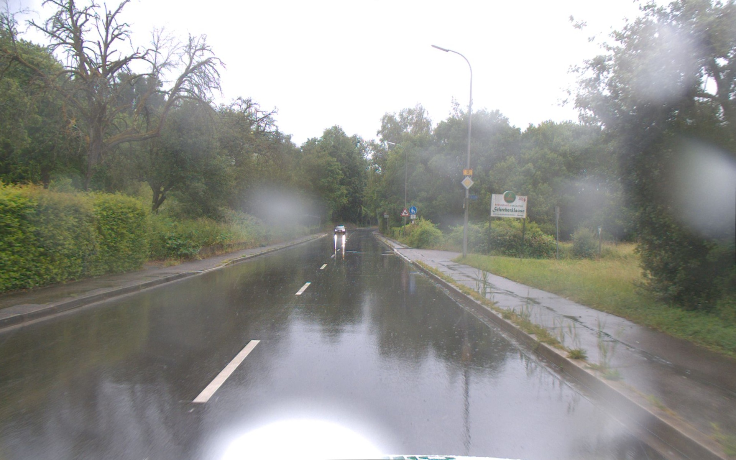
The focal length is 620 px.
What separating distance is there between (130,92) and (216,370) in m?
21.7

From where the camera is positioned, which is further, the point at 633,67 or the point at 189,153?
the point at 189,153

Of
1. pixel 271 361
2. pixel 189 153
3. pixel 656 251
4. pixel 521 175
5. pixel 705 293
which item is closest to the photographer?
pixel 271 361

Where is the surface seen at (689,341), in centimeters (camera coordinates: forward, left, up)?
(780, -397, -139)

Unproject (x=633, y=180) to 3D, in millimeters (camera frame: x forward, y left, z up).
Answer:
(11361, -4770, 801)

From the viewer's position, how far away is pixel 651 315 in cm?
946

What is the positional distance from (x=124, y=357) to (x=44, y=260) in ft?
18.2

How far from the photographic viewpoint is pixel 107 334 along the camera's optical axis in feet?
56.0

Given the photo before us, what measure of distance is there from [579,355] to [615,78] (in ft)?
16.0

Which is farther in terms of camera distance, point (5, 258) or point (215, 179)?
point (215, 179)

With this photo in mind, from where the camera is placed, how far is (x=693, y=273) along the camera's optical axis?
34.8 feet

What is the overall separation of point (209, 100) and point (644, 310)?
73.6 feet

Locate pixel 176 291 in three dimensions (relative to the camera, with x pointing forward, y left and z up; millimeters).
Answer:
(25456, 8126, -2542)

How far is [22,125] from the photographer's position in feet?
97.8

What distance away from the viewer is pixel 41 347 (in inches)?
527

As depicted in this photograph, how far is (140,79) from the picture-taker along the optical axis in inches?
1086

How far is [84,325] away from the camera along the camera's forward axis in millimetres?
15555

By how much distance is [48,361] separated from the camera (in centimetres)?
1354

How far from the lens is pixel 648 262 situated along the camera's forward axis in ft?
37.4

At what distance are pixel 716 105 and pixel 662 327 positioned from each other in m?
3.97

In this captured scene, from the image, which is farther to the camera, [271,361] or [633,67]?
[633,67]

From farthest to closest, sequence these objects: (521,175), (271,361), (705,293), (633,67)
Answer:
(521,175)
(705,293)
(633,67)
(271,361)

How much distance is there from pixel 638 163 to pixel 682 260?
1958 mm
